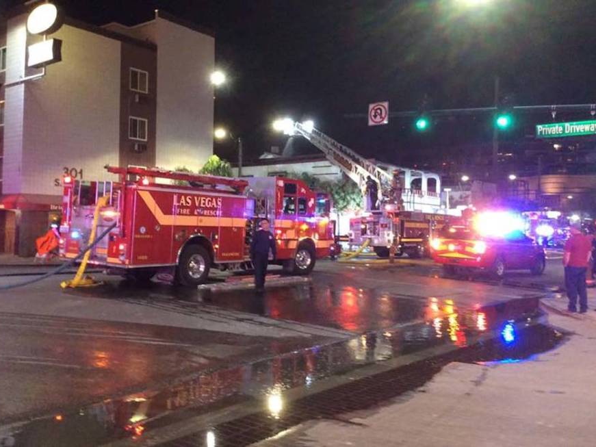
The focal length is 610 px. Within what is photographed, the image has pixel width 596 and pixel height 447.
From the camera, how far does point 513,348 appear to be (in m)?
8.87

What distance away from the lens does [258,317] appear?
423 inches

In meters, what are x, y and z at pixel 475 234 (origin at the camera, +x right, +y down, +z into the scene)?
(5.46, 0.34, 18.98)

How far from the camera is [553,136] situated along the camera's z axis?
17781mm

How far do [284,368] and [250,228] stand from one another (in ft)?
30.2

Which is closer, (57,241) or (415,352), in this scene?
(415,352)

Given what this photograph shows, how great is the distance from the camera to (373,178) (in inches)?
1257

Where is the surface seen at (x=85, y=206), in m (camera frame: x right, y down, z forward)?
(-4.96, -0.40, 14.26)

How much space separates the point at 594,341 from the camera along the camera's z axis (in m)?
9.49

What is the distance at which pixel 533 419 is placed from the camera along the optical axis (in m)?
5.51

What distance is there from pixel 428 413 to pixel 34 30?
66.9ft

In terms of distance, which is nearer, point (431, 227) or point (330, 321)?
point (330, 321)

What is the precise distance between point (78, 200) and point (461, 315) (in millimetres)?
9024

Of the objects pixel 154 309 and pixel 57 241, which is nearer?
pixel 154 309

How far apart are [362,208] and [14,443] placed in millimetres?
32194

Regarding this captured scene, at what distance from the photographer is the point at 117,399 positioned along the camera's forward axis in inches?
236

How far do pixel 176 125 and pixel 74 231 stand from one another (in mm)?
18934

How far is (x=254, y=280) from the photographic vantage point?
1479cm

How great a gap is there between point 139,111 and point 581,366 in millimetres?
26785

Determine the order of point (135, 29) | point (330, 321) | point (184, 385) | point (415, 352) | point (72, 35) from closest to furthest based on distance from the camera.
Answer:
point (184, 385)
point (415, 352)
point (330, 321)
point (72, 35)
point (135, 29)

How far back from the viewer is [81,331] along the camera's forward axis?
8.94 metres

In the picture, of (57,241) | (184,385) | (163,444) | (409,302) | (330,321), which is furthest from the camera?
(57,241)

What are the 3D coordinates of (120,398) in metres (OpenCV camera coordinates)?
(-1.76, 1.73, 6.02)
